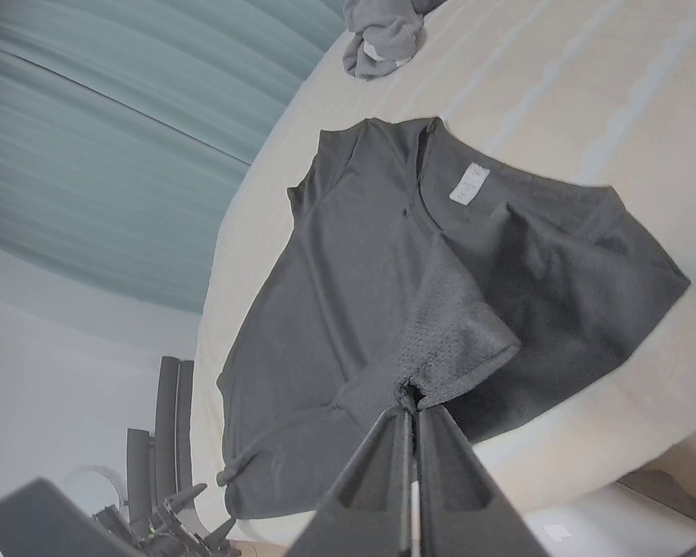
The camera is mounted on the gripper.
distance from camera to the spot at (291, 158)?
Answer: about 630 millimeters
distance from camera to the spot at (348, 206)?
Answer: about 309 millimeters
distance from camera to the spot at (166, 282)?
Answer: about 2161 millimeters
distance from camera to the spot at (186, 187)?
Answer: about 1618 millimeters
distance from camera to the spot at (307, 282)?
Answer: about 338 millimeters
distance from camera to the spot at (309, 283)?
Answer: about 332 millimeters
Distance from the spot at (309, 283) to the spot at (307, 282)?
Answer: about 7 millimeters
